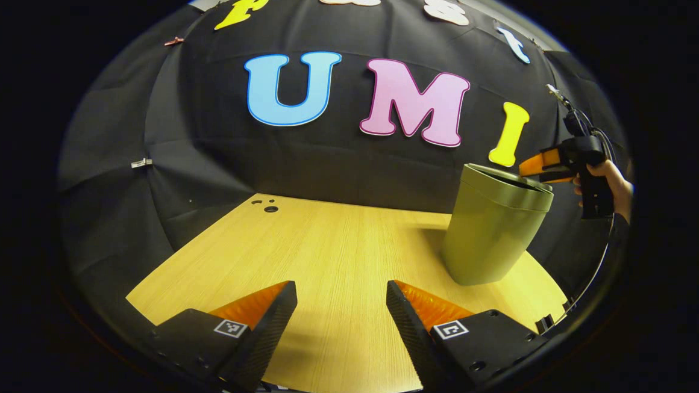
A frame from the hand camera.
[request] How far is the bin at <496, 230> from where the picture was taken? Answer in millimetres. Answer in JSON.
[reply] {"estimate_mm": 300}
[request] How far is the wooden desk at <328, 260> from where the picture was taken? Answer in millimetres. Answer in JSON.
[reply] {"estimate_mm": 443}
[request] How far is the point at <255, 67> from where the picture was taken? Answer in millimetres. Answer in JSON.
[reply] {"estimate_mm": 473}
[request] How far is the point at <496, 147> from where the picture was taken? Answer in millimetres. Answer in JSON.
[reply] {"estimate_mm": 561}
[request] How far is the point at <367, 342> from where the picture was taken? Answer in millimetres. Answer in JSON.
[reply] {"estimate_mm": 230}
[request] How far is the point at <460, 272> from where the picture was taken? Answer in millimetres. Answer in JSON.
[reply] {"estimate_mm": 380}
